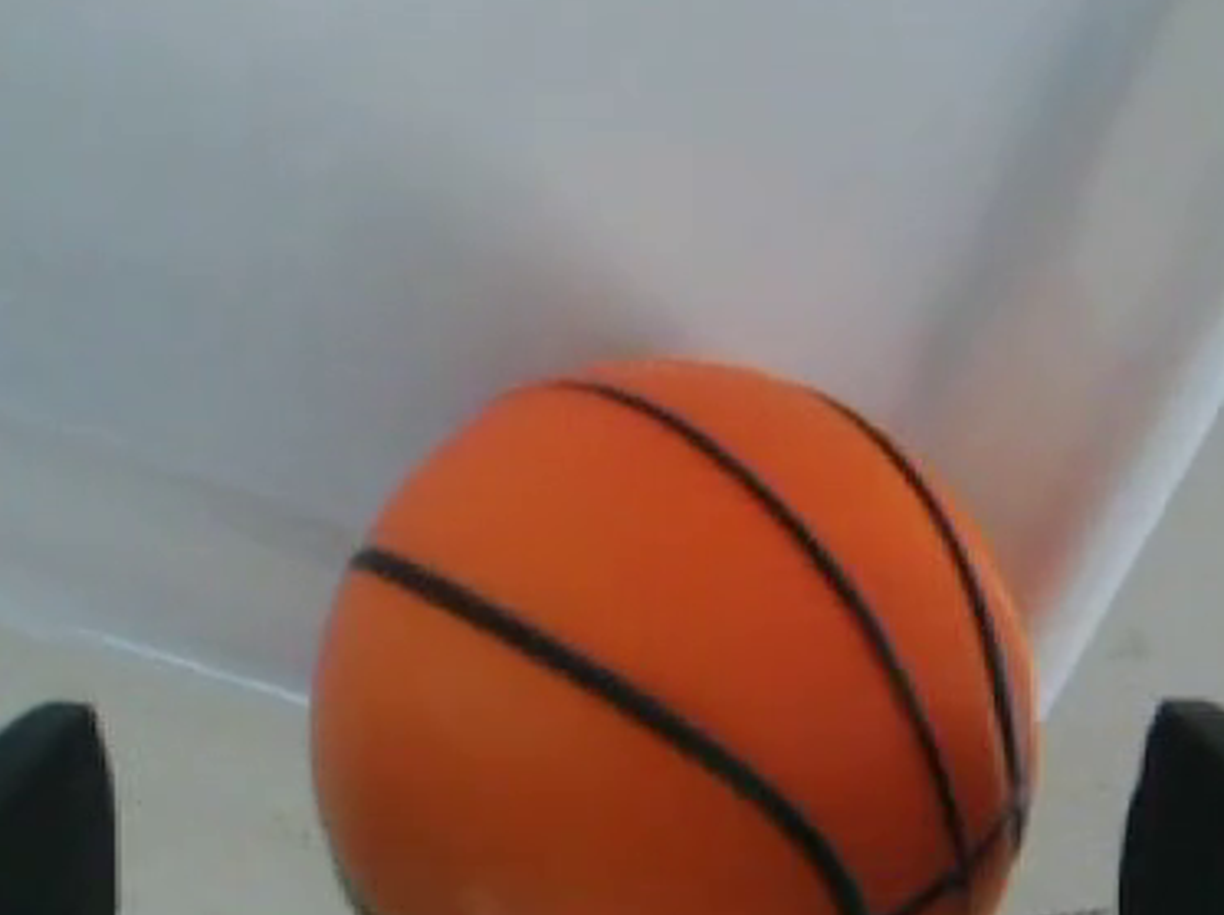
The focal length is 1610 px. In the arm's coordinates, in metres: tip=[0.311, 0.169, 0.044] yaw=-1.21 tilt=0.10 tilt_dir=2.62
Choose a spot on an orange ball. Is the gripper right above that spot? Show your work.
Orange ball: pixel (671, 723)
Going straight down, the gripper lands at: (628, 820)
Error right in the image ≈ 0.003 m
Error up in the image ≈ 0.012 m
Image right, in the arm's axes = (cos(yaw), sin(yaw)) = (cos(-1.21), sin(-1.21)) = (0.353, -0.936)
Image up, in the arm's axes = (-sin(yaw), cos(yaw)) = (0.936, 0.353)
Move = error right · image right + error up · image up = 0.003 · (0.353, -0.936) + 0.012 · (0.936, 0.353) = (0.012, 0.001) m
Goal = tip + move = (0.311, 0.169) + (0.012, 0.001) = (0.323, 0.170) m
Length of the move = √(0.012² + 0.001²) = 0.012 m
Lined up (within 0.02 m)? 0.012 < 0.02, so yes
